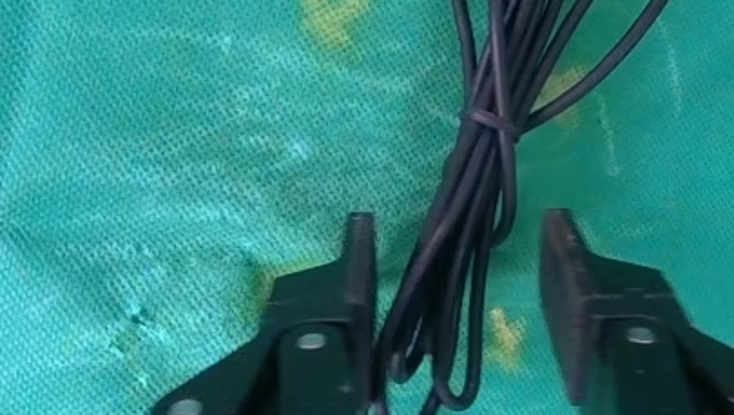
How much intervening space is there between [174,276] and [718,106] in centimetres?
13.3

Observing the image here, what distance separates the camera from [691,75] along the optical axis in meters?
0.185

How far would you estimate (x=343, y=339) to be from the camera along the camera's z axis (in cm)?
10.5

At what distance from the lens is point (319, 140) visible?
0.558ft

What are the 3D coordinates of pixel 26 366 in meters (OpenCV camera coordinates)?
(-0.070, 0.033, 0.165)

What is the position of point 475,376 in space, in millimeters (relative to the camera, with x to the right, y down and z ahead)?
(25, 39, 180)

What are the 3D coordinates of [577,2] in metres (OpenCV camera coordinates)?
(0.046, -0.045, 0.172)

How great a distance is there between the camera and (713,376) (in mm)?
96

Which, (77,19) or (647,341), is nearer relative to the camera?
(647,341)

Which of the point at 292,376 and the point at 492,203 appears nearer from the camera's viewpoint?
the point at 292,376

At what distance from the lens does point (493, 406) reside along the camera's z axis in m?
0.186

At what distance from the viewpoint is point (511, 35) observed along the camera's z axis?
0.141 metres

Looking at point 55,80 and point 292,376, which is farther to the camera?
point 55,80

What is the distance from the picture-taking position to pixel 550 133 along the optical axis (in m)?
0.180

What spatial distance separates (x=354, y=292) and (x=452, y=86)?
74 mm

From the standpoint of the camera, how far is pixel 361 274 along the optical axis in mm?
121

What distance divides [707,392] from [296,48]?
0.107 metres

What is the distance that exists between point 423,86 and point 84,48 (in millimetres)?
69

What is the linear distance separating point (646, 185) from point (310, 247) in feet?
0.267

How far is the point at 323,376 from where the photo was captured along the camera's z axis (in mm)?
97

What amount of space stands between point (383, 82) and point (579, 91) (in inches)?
1.70
